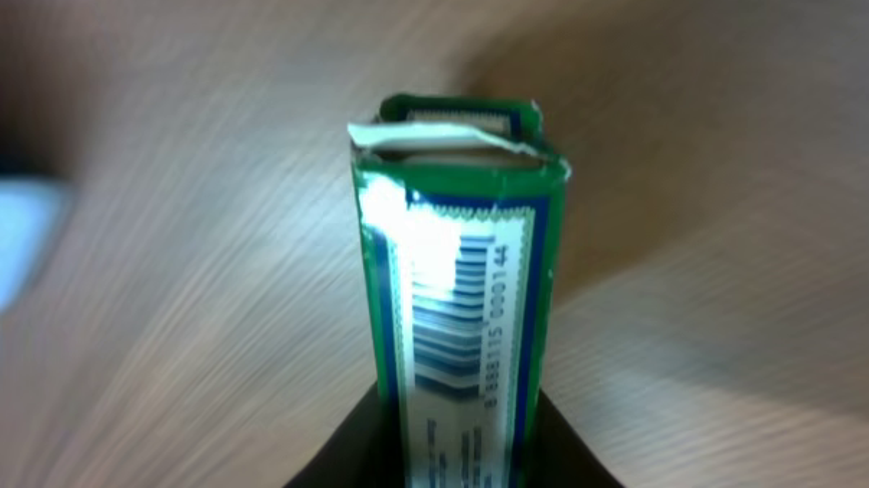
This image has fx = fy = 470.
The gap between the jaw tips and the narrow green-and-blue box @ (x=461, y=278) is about 1.9 inches.
